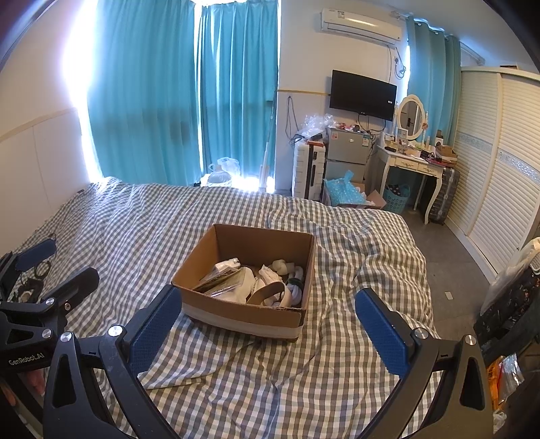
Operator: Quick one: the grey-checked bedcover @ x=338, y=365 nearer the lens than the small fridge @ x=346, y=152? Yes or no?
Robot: Yes.
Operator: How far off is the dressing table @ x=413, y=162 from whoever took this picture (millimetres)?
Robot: 1608 millimetres.
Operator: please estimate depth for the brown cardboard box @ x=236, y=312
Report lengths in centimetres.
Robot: 28.5 centimetres.
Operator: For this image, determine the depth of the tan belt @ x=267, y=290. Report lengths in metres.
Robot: 0.374 metres.
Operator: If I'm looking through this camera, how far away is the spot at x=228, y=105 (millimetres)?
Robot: 2036 millimetres.
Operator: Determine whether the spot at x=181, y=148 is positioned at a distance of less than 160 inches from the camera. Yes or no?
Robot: Yes.
